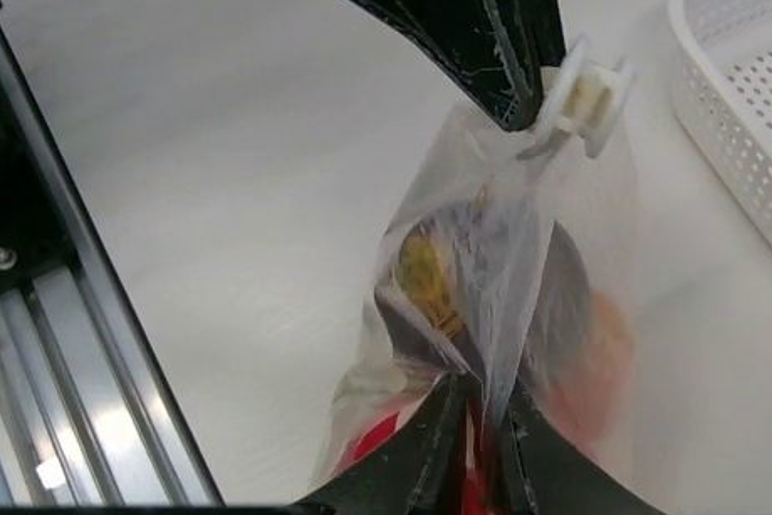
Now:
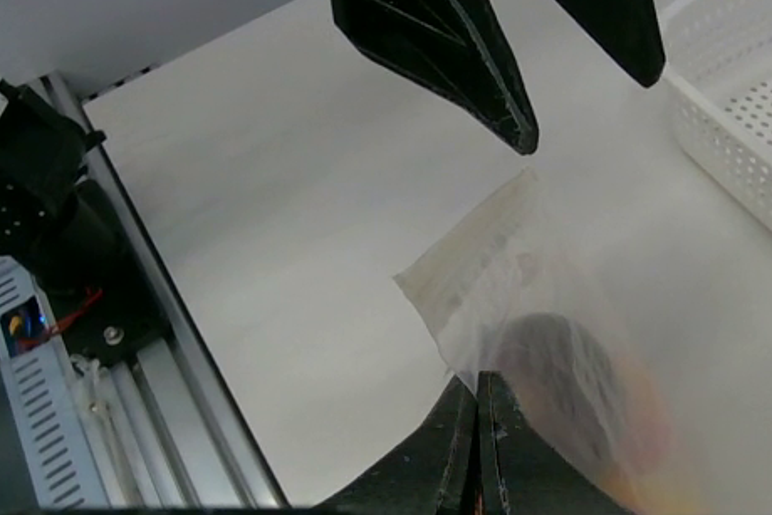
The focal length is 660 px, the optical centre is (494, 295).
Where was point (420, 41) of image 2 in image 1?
moved
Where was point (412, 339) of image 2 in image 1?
[360, 302]
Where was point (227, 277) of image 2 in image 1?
[147, 199]
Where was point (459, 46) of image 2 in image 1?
moved
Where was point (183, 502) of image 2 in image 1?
[87, 463]
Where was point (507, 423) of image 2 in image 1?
on the gripper
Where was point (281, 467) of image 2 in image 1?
[203, 435]
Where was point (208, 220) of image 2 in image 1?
[126, 123]
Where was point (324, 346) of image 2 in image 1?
[260, 298]
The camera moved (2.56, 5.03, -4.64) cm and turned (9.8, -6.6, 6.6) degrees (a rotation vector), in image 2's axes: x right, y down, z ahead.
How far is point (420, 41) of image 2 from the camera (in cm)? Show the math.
Same point in image 1: it moved, so can't triangulate
Depth by eye: about 22.1 cm
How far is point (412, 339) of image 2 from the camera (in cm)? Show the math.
Same point in image 1: (360, 302)
Lens distortion: small
Corrected for the turn = (360, 302) rotated by (-9.8, 6.6, -6.6) degrees = (444, 426)
Shift in y = 426 - 339 = 87 px
Pixels from centre = 426 - 295 = 131 px
Depth = (focal length * move down - pixels from centre * move ahead) / shift = (660 * 5.03 - 131 * (-4.64)) / 87 = (3319.8 - (-607.84)) / 87 = 3927.64 / 87 = 45.1 cm
